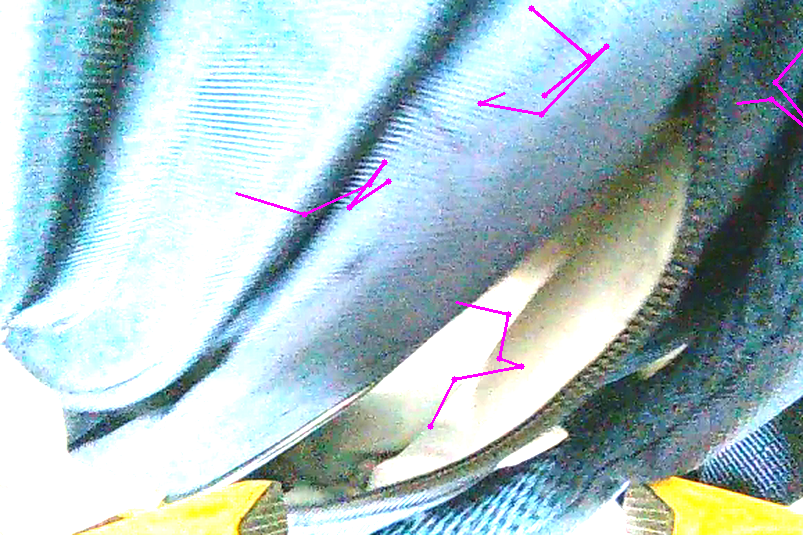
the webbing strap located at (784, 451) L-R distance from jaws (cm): right: 5.2
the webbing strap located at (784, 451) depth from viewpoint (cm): 8.5
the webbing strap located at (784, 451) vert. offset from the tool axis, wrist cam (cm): up: 1.4
